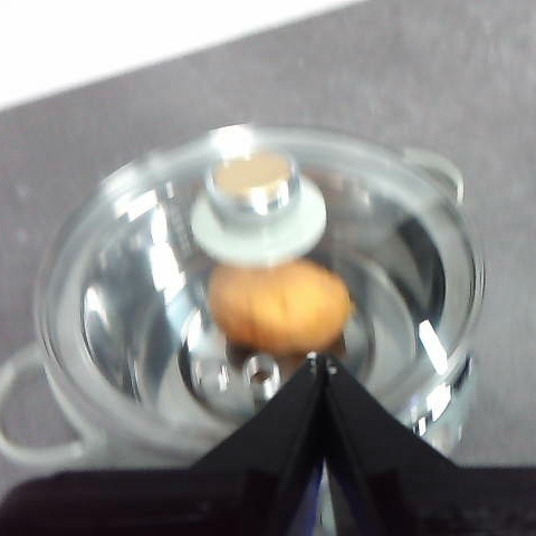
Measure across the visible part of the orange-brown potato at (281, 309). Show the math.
True size ≈ 9.5 cm
Endpoints: (211, 313), (353, 305)
Size in the image = √((353 - 211)² + (313 - 305)²) = 142 px
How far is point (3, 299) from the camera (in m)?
0.447
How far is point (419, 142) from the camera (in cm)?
57.0
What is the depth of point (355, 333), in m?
0.366
